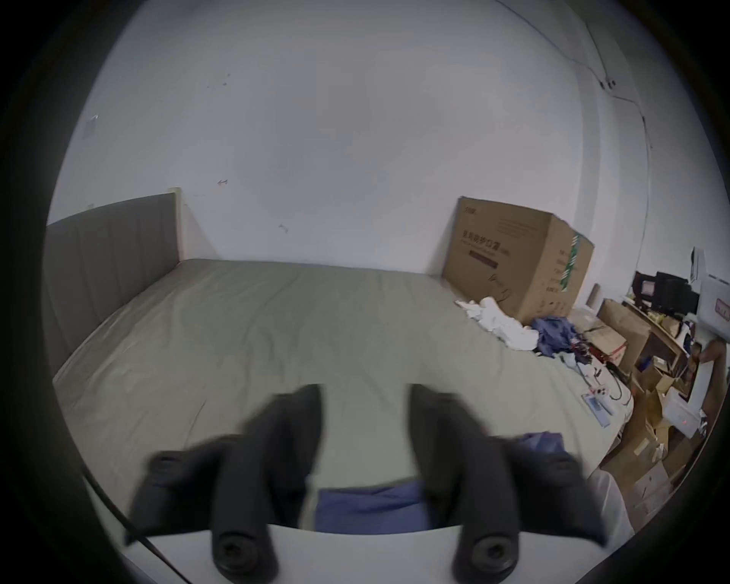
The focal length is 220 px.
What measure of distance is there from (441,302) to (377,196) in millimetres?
594

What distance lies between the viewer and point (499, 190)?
1094mm

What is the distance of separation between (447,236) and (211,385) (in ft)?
4.12

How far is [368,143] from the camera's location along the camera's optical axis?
0.87m

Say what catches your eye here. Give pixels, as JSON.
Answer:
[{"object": "shirt", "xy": [372, 505]}]

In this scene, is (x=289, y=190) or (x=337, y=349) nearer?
(x=337, y=349)

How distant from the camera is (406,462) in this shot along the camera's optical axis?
0.27 m

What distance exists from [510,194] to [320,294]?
1341mm

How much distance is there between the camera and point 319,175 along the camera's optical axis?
0.90m

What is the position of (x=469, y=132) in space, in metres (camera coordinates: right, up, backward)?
(0.585, 0.907, -0.906)

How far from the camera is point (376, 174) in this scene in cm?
95.0

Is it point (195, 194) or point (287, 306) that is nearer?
point (287, 306)

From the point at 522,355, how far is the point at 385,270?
0.78 metres

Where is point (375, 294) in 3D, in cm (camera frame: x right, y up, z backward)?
(3.9, -0.8, -83.5)

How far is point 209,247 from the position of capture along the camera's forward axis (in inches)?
36.06

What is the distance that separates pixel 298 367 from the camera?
0.43 meters

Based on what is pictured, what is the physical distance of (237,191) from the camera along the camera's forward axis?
0.84 meters

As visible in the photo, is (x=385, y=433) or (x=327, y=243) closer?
(x=385, y=433)
